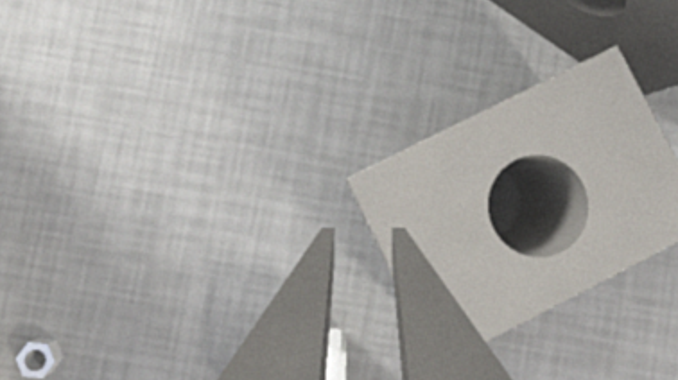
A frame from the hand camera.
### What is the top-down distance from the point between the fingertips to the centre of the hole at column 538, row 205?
2.1 inches

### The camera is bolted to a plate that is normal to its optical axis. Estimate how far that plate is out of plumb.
90°

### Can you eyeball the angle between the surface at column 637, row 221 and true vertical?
90°

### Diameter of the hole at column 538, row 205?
1.2 inches

